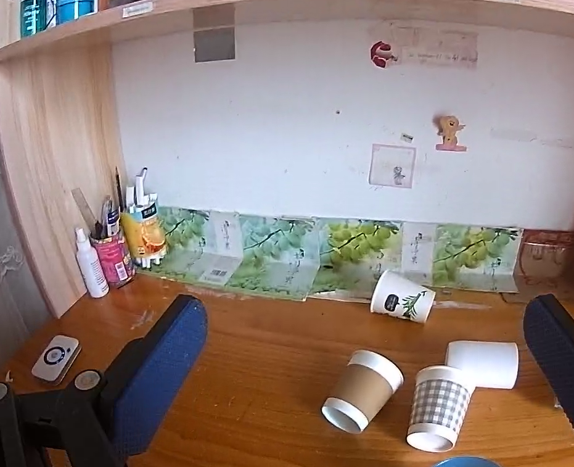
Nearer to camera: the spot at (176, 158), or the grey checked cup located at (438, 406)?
The grey checked cup located at (438, 406).
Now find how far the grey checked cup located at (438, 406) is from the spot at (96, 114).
72.6 cm.
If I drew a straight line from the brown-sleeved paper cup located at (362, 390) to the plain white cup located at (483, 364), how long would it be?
15.3 cm.
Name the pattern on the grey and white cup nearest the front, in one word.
Checked
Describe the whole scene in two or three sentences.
A wooden desk stands against a white wall, with a shelf above and a strip of green leafy pictures along the back. Several paper cups lie tipped over on the desk, and pens and bottles are gathered in the left corner. Dark gripper fingers reach in from both sides.
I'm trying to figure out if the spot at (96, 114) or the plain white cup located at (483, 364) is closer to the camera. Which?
The plain white cup located at (483, 364).
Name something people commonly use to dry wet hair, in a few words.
A towel or a hair dryer.
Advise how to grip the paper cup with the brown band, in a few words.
Gently, around its middle, without crushing it.
